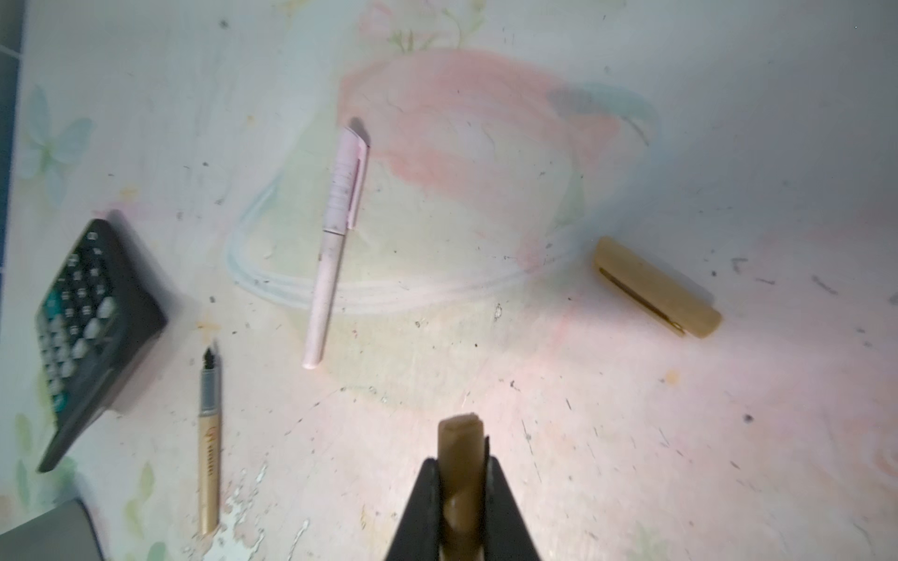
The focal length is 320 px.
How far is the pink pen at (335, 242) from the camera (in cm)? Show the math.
Physical span ≈ 14.9 cm
Edge pixels: (312, 368), (359, 119)
Apparent span = √((359 - 312)² + (368 - 119)²) = 253 px
Depth = focal length · physical span / apparent span = 320 · 14.9 / 253 = 18.8 cm
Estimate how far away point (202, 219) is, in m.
0.234
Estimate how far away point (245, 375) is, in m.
0.222
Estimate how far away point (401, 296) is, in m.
0.186
